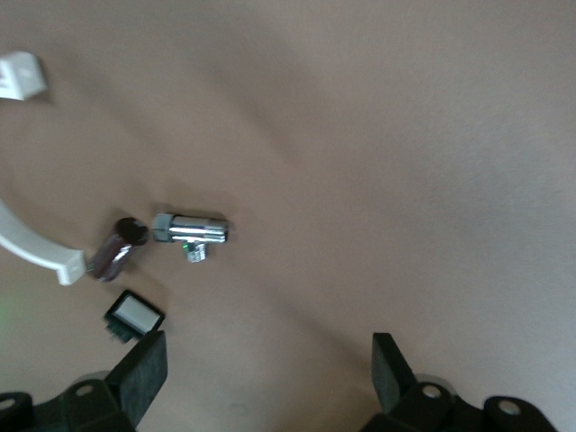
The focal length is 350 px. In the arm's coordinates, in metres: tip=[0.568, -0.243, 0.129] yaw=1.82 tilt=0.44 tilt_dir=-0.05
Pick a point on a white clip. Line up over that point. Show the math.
White clip: pixel (22, 81)
Going straight down, the gripper lands at: (300, 215)
Error right in the image ≈ -0.189 m
Error up in the image ≈ 0.105 m
Image right, in the arm's axes = (cos(yaw), sin(yaw)) = (cos(1.82), sin(1.82)) = (-0.247, 0.969)
Image up, in the arm's axes = (-sin(yaw), cos(yaw)) = (-0.969, -0.247)
Move = error right × image right + error up × image up = -0.189 × (-0.247, 0.969) + 0.105 × (-0.969, -0.247) = (-0.055, -0.209) m
Target = tip + move = (0.568, -0.243) + (-0.055, -0.209) = (0.513, -0.452) m
Distance to move = √((-0.055)² + (-0.209)²) = 0.216 m
Lined up already (within 0.02 m)? 0.216 ≥ 0.02, so no
